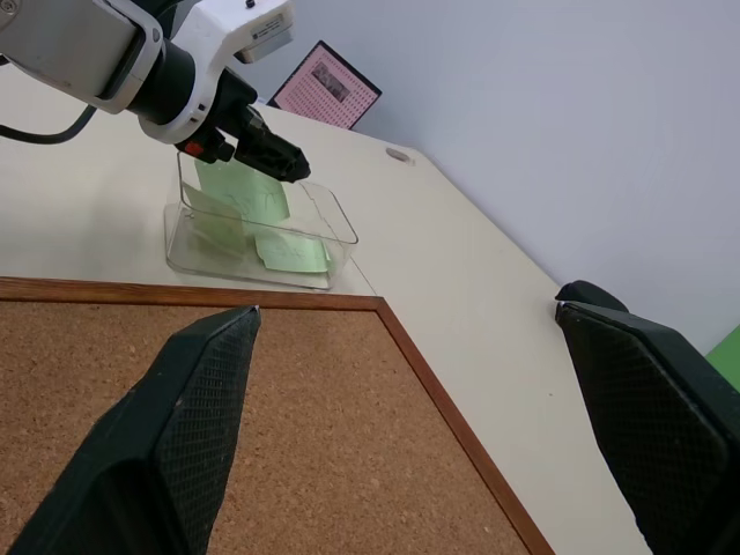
3D dist the green note located at (286, 251) to the corkboard located at (350, 463) (centimetres):
17.8
the green note located at (286, 251) longest visible dimension (centimetres):
6.0
